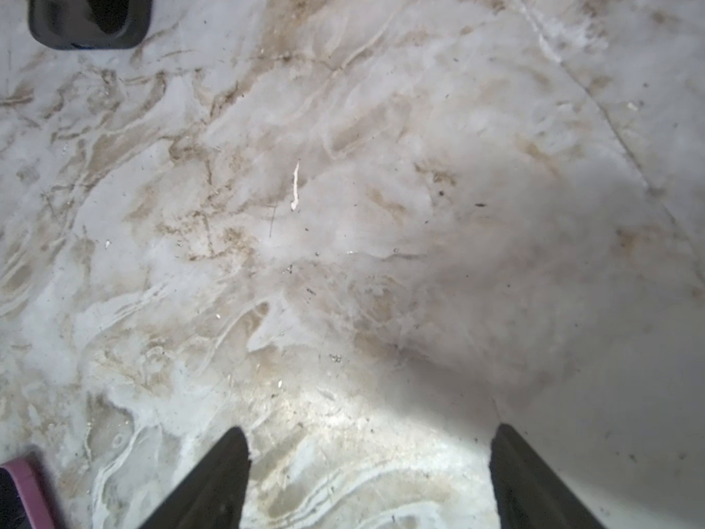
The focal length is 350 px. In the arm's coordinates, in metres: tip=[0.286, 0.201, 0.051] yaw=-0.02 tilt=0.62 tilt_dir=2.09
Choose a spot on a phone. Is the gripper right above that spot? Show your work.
Phone: pixel (0, 518)
Going straight down, the gripper lands at: (401, 398)
Error right in the picture ≈ -0.215 m
Error up in the picture ≈ -0.078 m
Picture right, in the arm's axes = (cos(yaw), sin(yaw)) = (cos(-0.02), sin(-0.02)) = (1.000, -0.020)
Picture up, in the arm's axes = (-sin(yaw), cos(yaw)) = (0.020, 1.000)
Move = error right * picture right + error up * picture up = -0.215 * (1.000, -0.020) + (-0.078) * (0.020, 1.000) = (-0.217, -0.074) m
Goal = tip + move = (0.286, 0.201) + (-0.217, -0.074) = (0.069, 0.127) m
Length of the move = sqrt((-0.217)^2 + (-0.074)^2) = 0.229 m
Lined up (within 0.02 m)? 0.229 >= 0.02, so no
